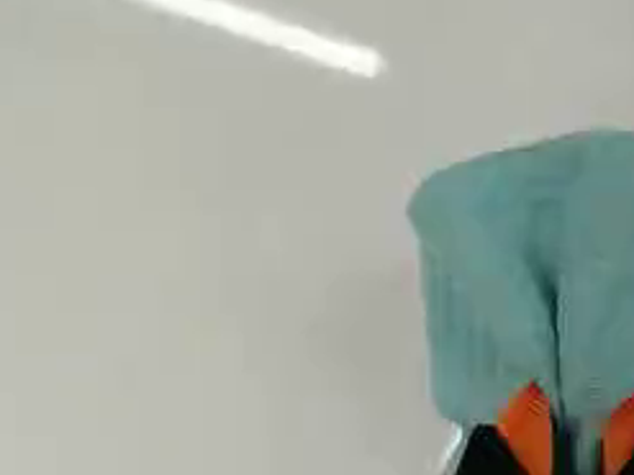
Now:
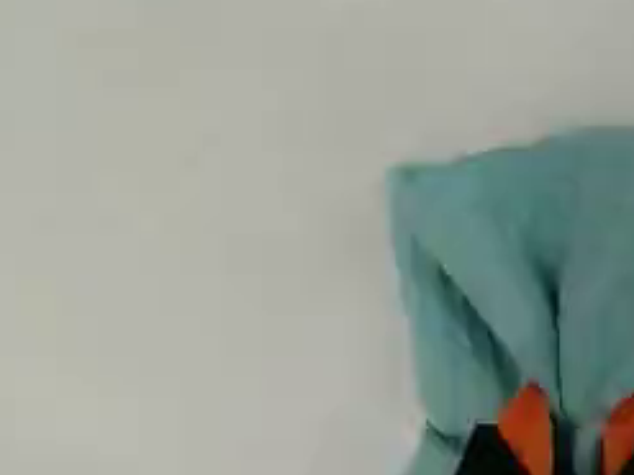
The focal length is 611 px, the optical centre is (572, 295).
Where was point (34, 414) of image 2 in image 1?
[164, 425]
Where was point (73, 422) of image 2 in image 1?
[195, 431]
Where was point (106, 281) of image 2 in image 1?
[233, 317]
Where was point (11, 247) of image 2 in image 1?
[158, 290]
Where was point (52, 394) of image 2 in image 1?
[180, 408]
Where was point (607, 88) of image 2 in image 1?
hidden
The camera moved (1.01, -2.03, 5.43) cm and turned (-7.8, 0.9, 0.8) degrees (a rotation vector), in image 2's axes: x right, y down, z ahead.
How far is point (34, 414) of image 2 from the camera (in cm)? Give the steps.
In image 1: (164, 425)
Lens distortion: too large to triangulate
Estimated depth: about 22.1 cm
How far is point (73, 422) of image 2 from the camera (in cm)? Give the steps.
In image 1: (195, 431)
Lens distortion: small
Corrected for the turn = (195, 431) rotated by (7.8, -0.9, -0.8) degrees = (191, 352)
Shift in x = 191 - 73 = 118 px
Pixels from centre = 191 - 572 = -381 px
Depth = (focal length * move right - pixels from centre * move ahead) / shift = (611 * 1.01 - (-381) * 5.43) / 118 = (617.11 - (-2068.83)) / 118 = 2685.94 / 118 = 22.8 cm
